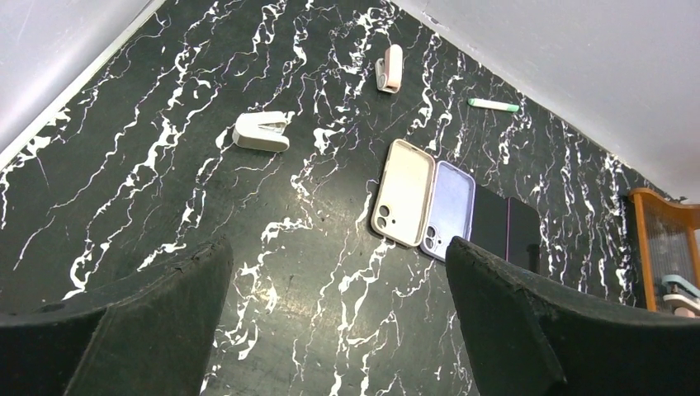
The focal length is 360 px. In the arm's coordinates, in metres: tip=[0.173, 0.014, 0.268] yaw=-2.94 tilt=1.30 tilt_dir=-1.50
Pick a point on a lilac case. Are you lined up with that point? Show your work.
Lilac case: at (456, 186)
Where the gripper would land if lowered straight down: (236, 305)
Gap right in the picture ≈ 0.304 m
Gap up in the picture ≈ 0.190 m
Picture right, in the arm's axes = (cos(yaw), sin(yaw)) = (cos(-2.94), sin(-2.94)) = (-0.980, -0.200)
Picture up, in the arm's axes = (-sin(yaw), cos(yaw)) = (0.200, -0.980)
Move = gap right · picture right + gap up · picture up = 0.304 · (-0.980, -0.200) + 0.190 · (0.200, -0.980) = (-0.260, -0.247) m
New position = tip + move = (0.173, 0.014) + (-0.260, -0.247) = (-0.087, -0.233) m
Distance to move = √((-0.260)² + (-0.247)²) = 0.359 m
Lined up (within 0.02 m)? 0.359 ≥ 0.02, so no
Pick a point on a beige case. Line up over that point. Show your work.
Beige case: at (402, 206)
Where the gripper would land if lowered straight down: (236, 305)
Gap right in the picture ≈ 0.205 m
Gap up in the picture ≈ 0.141 m
Picture right, in the arm's axes = (cos(yaw), sin(yaw)) = (cos(-2.94), sin(-2.94)) = (-0.980, -0.200)
Picture up, in the arm's axes = (-sin(yaw), cos(yaw)) = (0.200, -0.980)
Move = gap right · picture right + gap up · picture up = 0.205 · (-0.980, -0.200) + 0.141 · (0.200, -0.980) = (-0.173, -0.179) m
New position = tip + move = (0.173, 0.014) + (-0.173, -0.179) = (0.000, -0.165) m
Distance to move = √((-0.173)² + (-0.179)²) = 0.249 m
Lined up already (within 0.02 m)? 0.249 ≥ 0.02, so no
